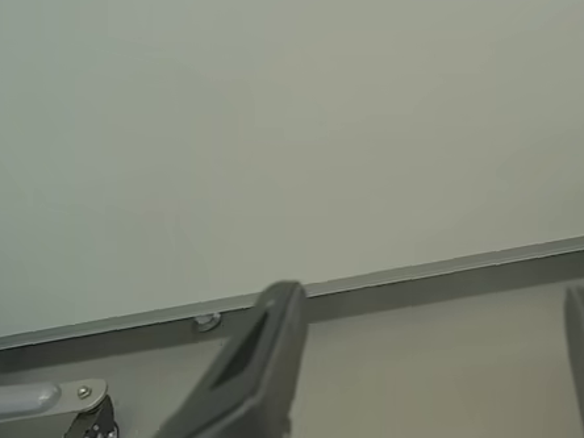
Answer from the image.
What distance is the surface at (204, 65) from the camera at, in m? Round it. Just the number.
0.65
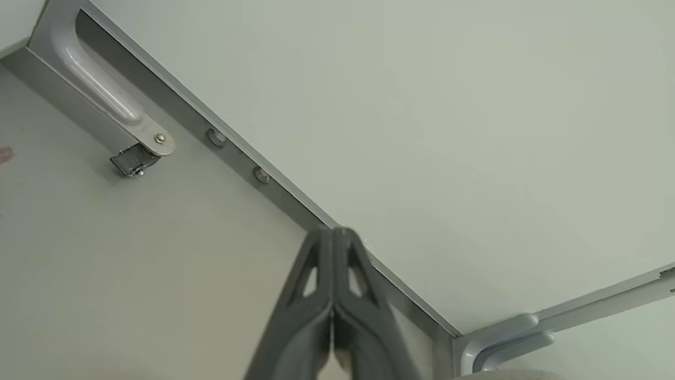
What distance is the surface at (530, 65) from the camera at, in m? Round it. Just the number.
0.57
